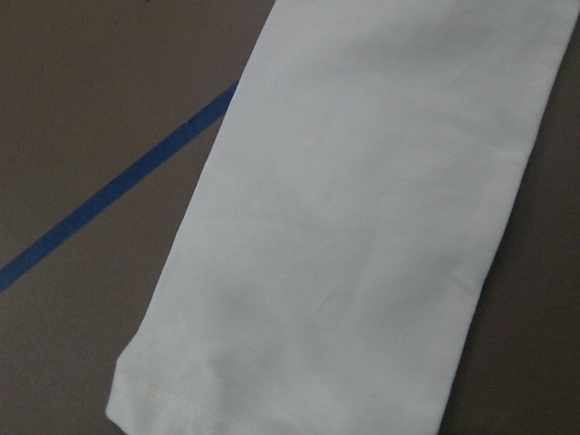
Compute the depth of the spot at 233,323 in camera coordinates.
=> Approximately 0.170 metres.
How much distance separates the camera from the spot at 66,204?
=> Approximately 0.201 metres.
Seen from the camera, which is farther off, the spot at 112,329 or the spot at 441,367?
=> The spot at 112,329.
how far is it the spot at 66,204 to the spot at 339,93
=> Approximately 0.138 metres.
Is it the spot at 53,22 or the spot at 339,93 that's farther from the camera?
=> The spot at 53,22.
depth of the spot at 458,149
=> Approximately 0.168 metres.
In the actual world, the spot at 441,367 is how far from the spot at 112,329?
=> Approximately 0.133 metres.
